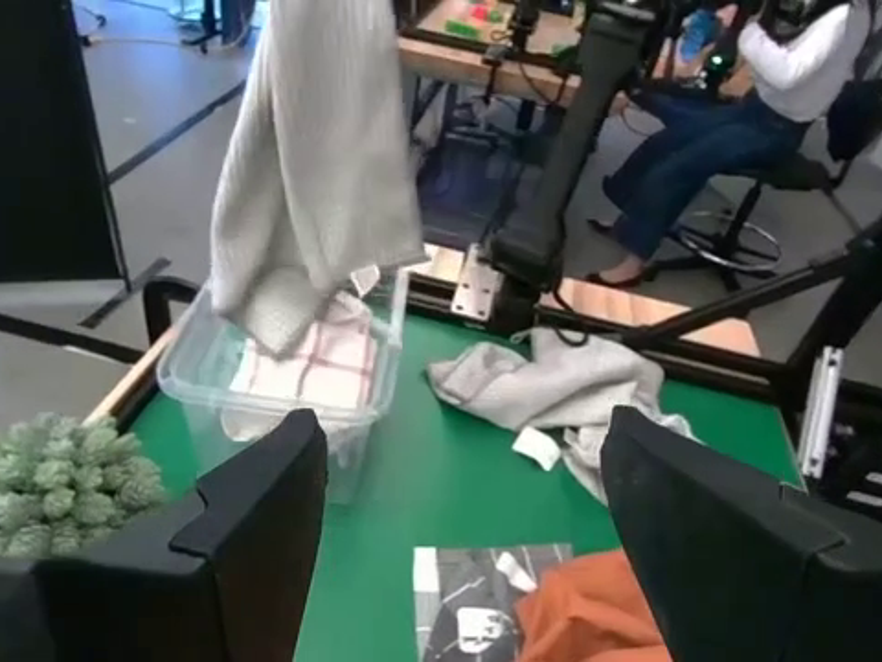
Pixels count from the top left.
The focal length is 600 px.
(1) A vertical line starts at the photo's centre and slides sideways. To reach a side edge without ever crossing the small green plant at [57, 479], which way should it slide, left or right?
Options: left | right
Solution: right
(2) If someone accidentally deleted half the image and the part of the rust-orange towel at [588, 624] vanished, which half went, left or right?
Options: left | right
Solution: right
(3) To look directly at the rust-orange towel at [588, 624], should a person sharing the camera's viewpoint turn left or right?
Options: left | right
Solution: right
